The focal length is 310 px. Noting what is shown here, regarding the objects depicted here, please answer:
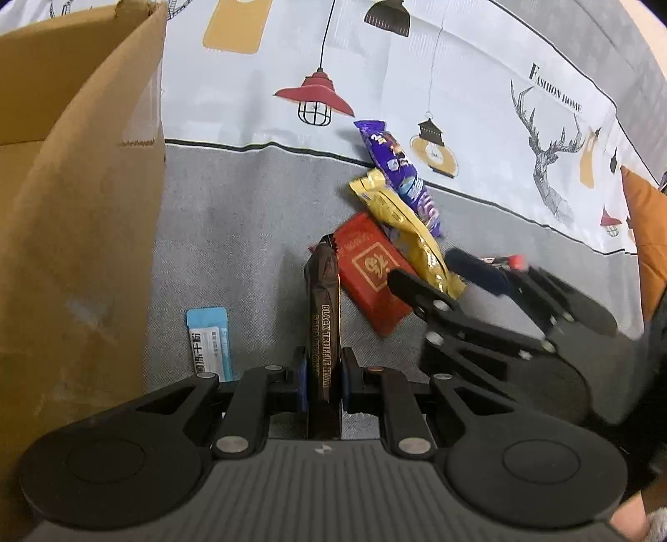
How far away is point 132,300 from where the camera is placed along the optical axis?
5.30 inches

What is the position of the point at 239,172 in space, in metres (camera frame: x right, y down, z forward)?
(-0.067, -0.082, 0.222)

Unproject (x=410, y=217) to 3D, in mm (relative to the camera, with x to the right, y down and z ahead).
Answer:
(61, -46, 219)

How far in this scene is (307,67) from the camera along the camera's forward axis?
0.264 meters

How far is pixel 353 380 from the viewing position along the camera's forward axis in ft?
0.346

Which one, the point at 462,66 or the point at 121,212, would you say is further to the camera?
the point at 462,66

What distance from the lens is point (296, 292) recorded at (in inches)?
7.68

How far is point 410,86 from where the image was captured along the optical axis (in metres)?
0.298

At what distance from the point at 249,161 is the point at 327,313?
156 millimetres

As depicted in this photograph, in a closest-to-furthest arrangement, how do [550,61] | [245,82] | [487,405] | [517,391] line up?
[487,405] < [517,391] < [245,82] < [550,61]

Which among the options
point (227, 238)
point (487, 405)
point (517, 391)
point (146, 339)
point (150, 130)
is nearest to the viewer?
point (487, 405)

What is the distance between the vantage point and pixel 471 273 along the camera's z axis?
20.1 centimetres

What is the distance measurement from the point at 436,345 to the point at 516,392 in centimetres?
4.3

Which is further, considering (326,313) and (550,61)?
(550,61)

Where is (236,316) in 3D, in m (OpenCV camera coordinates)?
(-0.054, 0.022, 0.178)

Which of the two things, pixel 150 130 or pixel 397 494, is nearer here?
pixel 397 494

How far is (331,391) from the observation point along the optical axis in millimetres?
122

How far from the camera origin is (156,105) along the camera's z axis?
0.138 meters

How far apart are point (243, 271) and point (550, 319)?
0.195 meters

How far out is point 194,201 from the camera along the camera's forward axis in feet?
0.668

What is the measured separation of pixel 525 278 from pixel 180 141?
0.282 meters

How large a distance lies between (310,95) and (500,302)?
0.869 feet

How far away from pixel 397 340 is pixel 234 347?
0.355 feet
